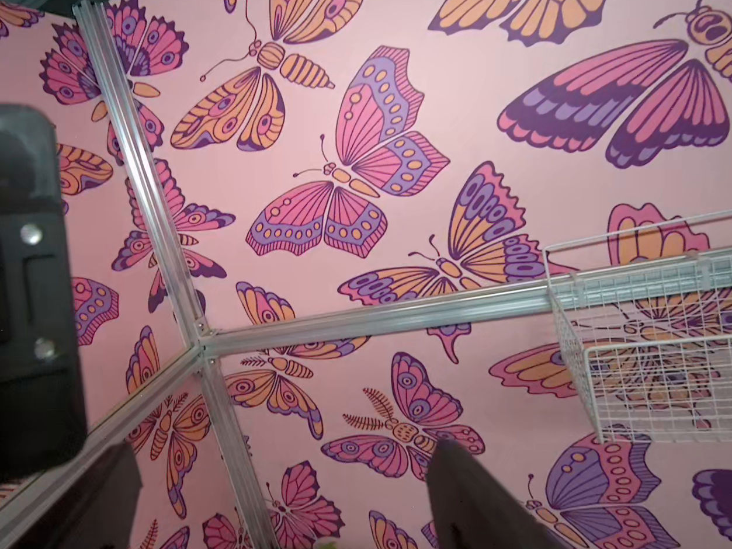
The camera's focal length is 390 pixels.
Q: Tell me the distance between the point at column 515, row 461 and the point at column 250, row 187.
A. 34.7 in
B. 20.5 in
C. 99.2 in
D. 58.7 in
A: B
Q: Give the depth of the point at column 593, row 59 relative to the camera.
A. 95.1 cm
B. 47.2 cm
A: B
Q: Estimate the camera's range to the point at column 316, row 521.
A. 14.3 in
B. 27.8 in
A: B
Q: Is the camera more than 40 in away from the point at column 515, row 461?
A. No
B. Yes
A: A
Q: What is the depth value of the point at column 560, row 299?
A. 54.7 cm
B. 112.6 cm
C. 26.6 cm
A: A
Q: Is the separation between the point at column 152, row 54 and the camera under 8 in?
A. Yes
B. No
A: B
